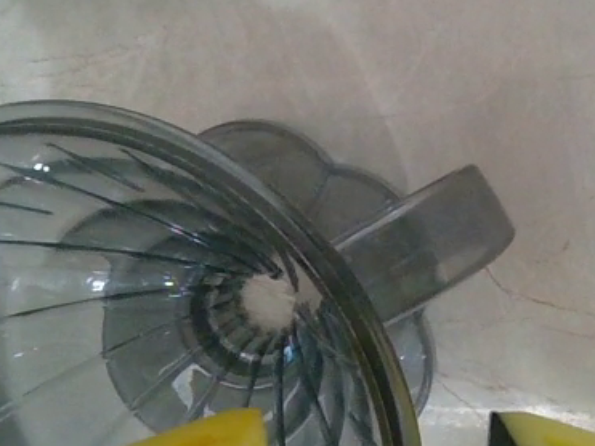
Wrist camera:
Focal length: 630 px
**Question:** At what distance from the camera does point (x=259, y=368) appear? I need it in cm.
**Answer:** 16.8

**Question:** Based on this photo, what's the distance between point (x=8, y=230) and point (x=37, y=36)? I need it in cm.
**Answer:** 7.3

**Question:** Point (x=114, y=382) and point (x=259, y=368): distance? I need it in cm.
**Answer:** 3.9

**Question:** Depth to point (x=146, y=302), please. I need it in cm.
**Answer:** 16.8

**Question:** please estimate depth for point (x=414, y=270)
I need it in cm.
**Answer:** 15.7

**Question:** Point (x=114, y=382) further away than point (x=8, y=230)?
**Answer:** yes

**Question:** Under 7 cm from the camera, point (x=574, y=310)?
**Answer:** no

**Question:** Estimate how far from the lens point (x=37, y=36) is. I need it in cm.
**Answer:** 18.6

